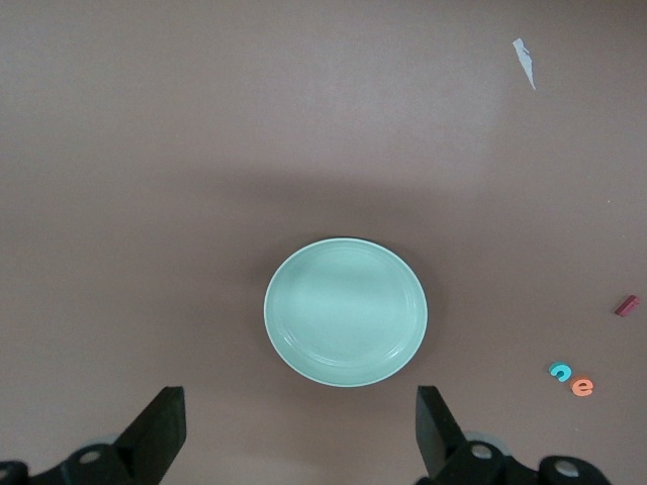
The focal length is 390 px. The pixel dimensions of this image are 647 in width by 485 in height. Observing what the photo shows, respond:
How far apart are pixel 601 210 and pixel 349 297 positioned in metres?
0.306

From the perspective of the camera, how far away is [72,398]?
56.7 centimetres

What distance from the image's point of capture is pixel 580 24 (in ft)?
1.287

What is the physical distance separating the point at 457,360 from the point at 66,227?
52.9cm

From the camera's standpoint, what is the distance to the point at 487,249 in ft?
1.519

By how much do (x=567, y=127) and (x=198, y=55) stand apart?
16.09 inches

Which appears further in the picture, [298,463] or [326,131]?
[298,463]

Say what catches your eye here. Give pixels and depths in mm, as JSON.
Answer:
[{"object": "green plate", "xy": [346, 312], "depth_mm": 492}]

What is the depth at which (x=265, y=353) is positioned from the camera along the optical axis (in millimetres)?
523

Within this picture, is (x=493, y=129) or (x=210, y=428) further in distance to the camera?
(x=210, y=428)

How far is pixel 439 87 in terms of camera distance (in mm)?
418

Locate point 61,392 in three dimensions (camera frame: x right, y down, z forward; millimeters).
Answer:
(-387, 212, 565)

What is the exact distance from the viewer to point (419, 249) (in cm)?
46.9

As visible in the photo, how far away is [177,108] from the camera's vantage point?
44.3cm

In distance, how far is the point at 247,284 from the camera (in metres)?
0.497

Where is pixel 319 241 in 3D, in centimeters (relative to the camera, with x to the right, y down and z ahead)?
(-0.8, -0.6, 45.0)

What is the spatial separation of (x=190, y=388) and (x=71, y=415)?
0.647 ft

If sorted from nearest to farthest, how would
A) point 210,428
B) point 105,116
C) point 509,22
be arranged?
point 509,22 → point 105,116 → point 210,428
